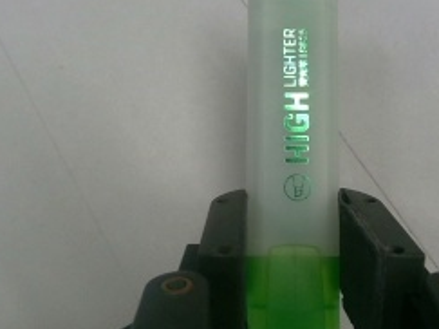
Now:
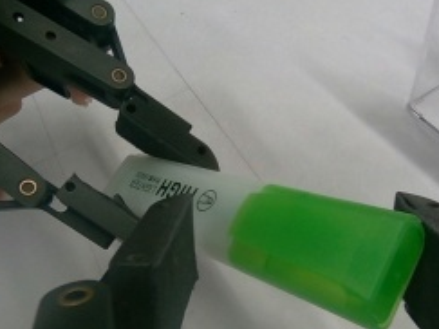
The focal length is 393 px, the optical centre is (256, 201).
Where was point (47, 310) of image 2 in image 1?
on the gripper
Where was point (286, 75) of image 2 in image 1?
out of view
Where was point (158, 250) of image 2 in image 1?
on the gripper
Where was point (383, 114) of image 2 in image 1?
out of view
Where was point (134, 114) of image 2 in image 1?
moved
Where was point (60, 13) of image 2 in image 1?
out of view
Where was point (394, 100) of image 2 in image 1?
out of view
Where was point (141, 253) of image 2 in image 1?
on the gripper
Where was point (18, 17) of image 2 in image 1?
out of view
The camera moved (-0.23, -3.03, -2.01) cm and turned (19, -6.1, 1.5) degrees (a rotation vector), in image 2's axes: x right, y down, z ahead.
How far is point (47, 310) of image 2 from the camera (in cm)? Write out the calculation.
In image 1: it moves with the camera, so can't triangulate
Depth ≈ 6.3 cm
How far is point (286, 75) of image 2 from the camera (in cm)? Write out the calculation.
In image 1: out of view, so can't triangulate
Depth ≈ 24.9 cm
